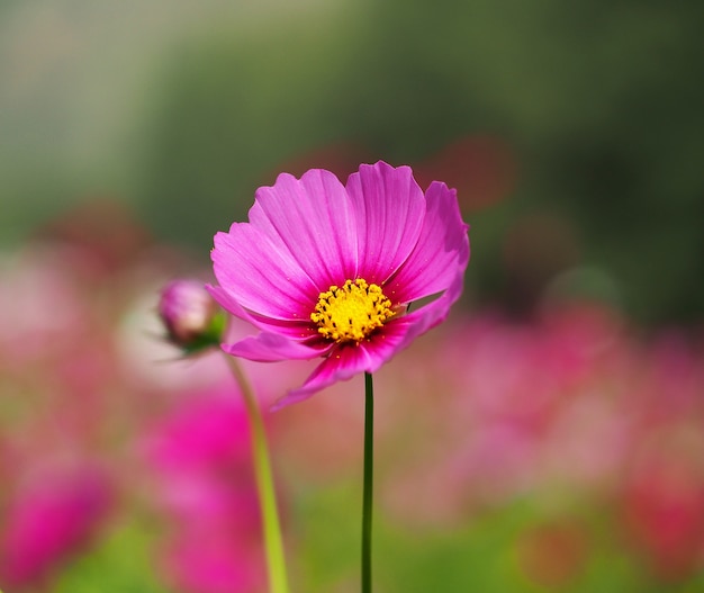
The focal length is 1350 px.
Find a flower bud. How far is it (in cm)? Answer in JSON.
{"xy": [191, 316], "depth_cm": 30.6}
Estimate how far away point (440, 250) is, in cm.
24.2
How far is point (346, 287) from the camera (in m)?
0.256
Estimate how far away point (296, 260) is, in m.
0.255
